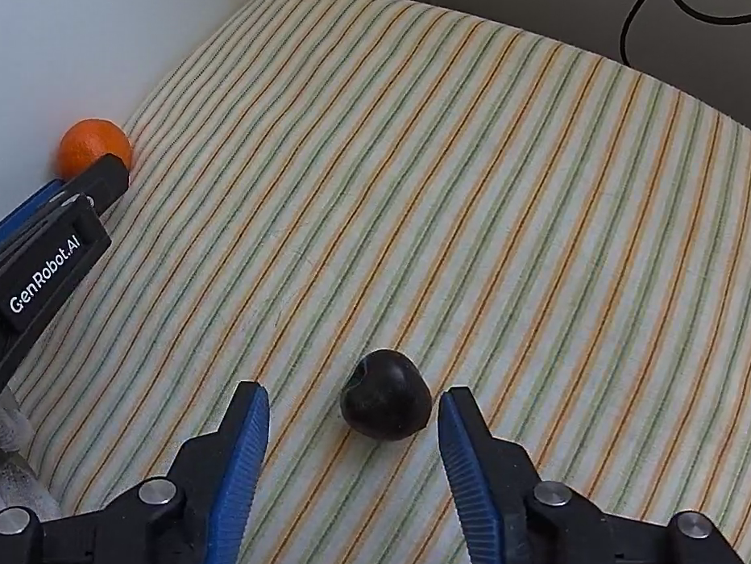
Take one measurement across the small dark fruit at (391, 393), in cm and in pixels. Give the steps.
Physical size ≈ 2.4 cm
Edges: (366, 435), (412, 361)
Apparent size = √((412 - 366)² + (435 - 361)²) = 87 px
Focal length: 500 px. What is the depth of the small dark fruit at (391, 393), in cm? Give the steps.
Depth = focal length · physical size / apparent size = 500 · 2.4 / 87 = 13.8 cm
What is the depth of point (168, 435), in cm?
15.6
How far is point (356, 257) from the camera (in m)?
0.165
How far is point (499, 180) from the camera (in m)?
0.163
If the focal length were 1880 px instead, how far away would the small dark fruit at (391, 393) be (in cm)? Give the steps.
Depth = focal length · physical size / apparent size = 1880 · 2.4 / 87 = 51.9 cm
